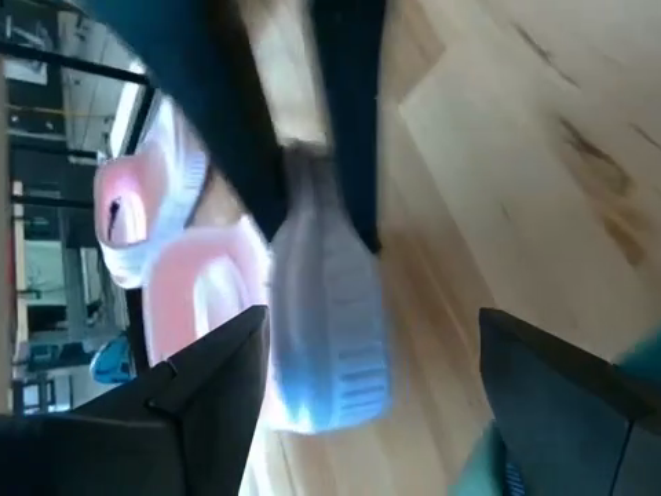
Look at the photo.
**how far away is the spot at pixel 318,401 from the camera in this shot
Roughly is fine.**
approx. 4 in

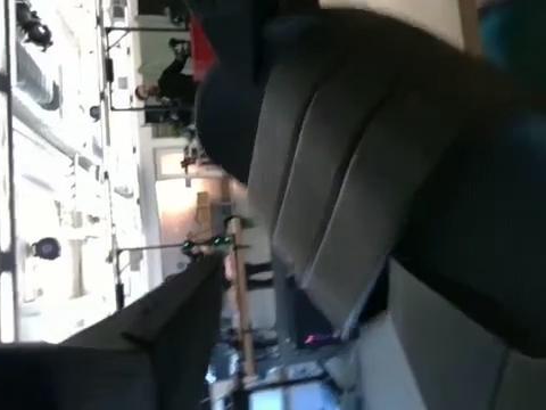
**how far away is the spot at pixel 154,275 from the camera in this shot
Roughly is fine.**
approx. 165 in

